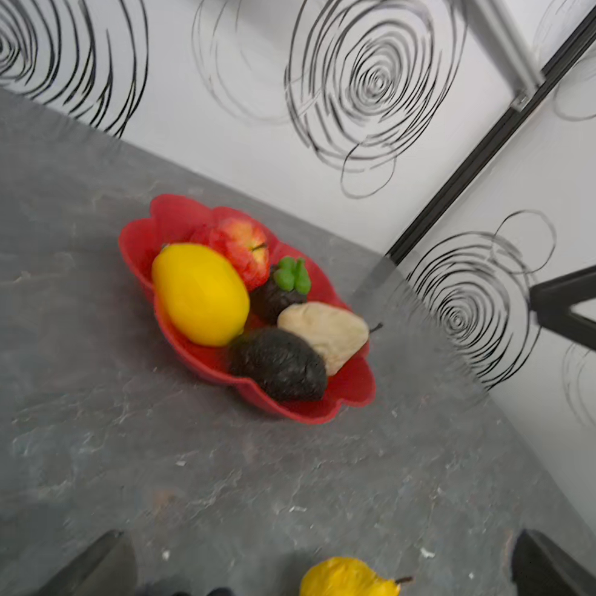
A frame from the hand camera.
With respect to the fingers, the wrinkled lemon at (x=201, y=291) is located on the left.
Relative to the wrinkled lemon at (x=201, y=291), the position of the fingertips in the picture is lower.
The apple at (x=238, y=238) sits 29.8 centimeters from the gripper's fingertips.
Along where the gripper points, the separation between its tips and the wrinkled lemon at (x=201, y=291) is 22.4 centimeters.
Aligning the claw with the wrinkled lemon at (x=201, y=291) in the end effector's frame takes 9.0 centimeters left and 3.5 centimeters down.
